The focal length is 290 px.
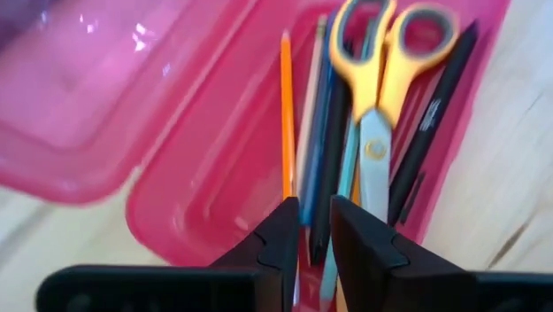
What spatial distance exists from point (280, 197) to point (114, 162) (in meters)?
0.14

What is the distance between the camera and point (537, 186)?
0.14 m

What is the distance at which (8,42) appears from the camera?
0.33 meters

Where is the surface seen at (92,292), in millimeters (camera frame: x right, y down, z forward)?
(-23, 17, 36)

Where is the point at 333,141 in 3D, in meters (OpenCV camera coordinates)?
(0.032, -0.008, 0.162)

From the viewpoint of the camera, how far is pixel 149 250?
0.18 m

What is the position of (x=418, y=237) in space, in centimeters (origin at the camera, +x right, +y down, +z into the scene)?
(7.2, 4.1, 14.2)

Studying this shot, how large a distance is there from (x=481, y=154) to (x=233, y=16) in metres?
0.22

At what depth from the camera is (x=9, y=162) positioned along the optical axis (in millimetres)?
244

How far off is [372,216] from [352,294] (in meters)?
0.02

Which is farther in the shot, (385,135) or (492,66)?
(492,66)

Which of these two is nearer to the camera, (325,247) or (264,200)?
(325,247)

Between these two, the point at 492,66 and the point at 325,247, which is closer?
the point at 325,247

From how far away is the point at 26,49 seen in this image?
0.32 m

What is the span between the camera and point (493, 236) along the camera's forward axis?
13.7cm

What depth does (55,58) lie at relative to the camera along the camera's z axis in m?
0.30

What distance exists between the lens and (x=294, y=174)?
166 mm

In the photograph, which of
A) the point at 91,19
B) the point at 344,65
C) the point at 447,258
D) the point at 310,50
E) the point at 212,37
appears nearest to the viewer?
the point at 447,258

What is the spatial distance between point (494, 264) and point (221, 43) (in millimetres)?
240

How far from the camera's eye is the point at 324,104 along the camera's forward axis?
17.6 cm

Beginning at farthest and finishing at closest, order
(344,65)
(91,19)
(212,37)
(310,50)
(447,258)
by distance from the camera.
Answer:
(91,19) → (212,37) → (310,50) → (344,65) → (447,258)

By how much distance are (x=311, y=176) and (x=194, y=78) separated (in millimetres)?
140
